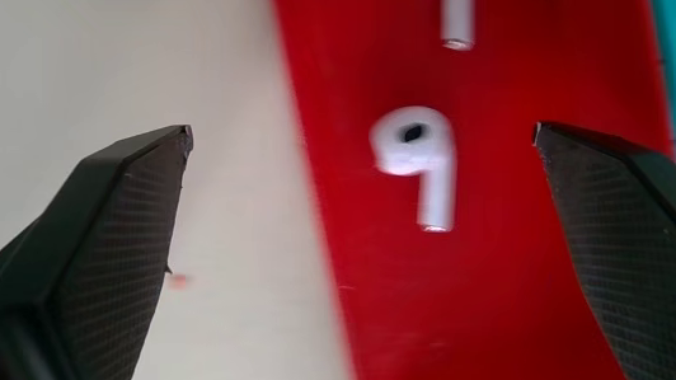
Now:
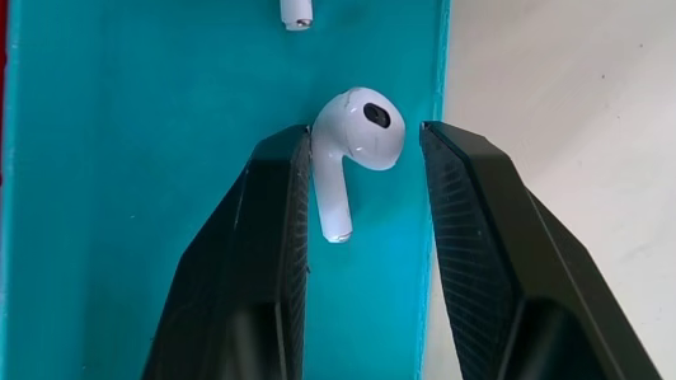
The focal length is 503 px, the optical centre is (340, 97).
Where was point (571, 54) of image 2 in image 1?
out of view
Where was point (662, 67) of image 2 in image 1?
out of view
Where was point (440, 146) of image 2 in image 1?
on the gripper
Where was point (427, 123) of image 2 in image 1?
on the gripper
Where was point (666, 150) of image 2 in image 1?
out of view
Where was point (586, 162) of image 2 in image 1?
out of view
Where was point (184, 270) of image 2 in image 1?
on the gripper
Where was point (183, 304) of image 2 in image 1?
on the gripper
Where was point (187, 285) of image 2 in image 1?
on the gripper
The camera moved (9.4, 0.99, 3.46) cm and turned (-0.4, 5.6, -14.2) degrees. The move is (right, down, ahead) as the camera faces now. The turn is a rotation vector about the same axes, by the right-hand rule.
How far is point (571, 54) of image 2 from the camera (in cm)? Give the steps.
In image 1: out of view, so can't triangulate
Depth ~ 13.1 cm
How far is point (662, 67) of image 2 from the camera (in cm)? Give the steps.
In image 1: out of view, so can't triangulate
Depth ~ 13.7 cm
